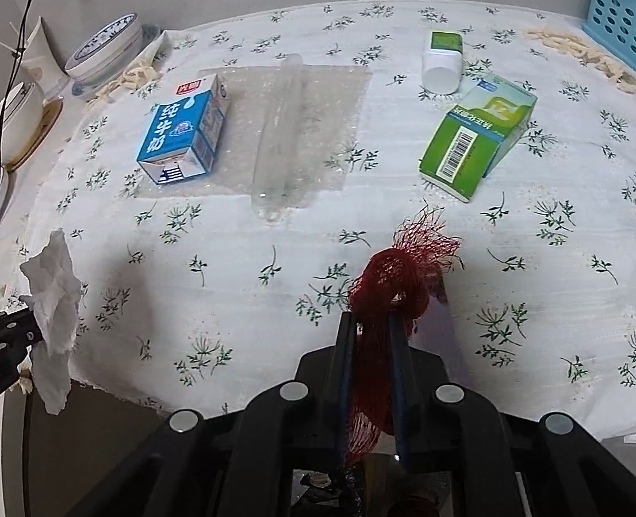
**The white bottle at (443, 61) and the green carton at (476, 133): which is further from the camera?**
the white bottle

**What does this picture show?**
A black gripper holds a bundle of red netting over a table with a white leaf-patterned cloth, on which there are a blue-and-white carton, a green box, a white bottle with a green label and some bubble wrap.

